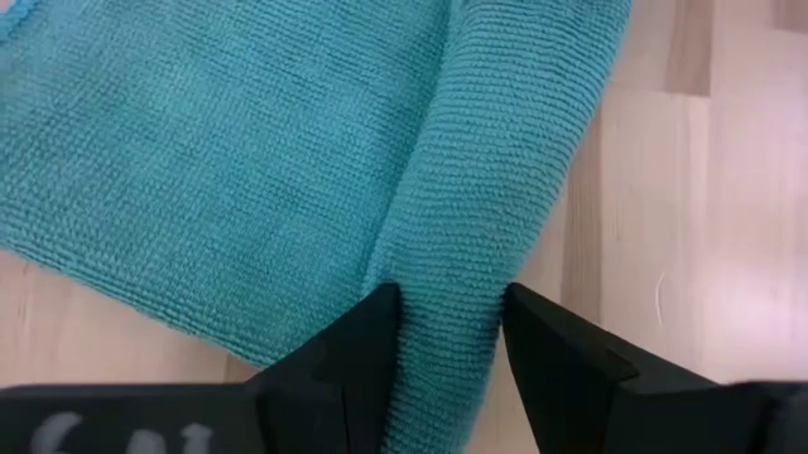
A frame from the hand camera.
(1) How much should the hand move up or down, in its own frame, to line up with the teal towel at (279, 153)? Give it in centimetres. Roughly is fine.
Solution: Move the gripper 4 cm up.
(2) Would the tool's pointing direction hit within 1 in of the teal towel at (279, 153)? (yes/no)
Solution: No.
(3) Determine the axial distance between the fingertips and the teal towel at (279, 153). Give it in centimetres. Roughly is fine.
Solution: Something like 2 cm.
